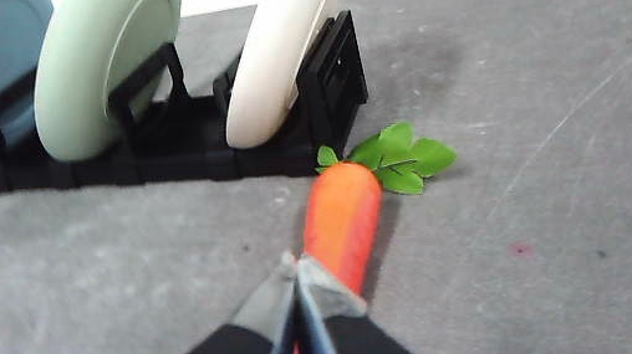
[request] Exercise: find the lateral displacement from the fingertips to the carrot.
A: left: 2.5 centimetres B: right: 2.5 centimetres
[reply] B: right: 2.5 centimetres
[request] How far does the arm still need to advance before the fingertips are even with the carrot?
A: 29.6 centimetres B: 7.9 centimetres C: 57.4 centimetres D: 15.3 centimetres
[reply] D: 15.3 centimetres
